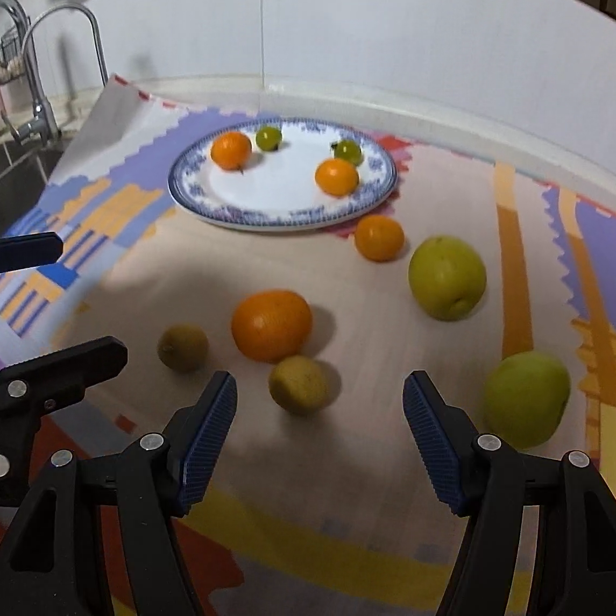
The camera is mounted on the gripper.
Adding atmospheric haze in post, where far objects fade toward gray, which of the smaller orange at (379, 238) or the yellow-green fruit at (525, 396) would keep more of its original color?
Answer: the yellow-green fruit
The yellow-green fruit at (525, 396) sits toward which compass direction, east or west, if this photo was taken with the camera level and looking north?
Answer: east
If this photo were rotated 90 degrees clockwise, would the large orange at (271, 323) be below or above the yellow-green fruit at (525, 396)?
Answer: above
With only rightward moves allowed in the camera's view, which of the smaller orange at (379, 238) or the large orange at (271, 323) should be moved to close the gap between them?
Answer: the large orange
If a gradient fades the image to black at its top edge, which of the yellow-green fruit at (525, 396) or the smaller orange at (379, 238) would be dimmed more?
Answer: the smaller orange
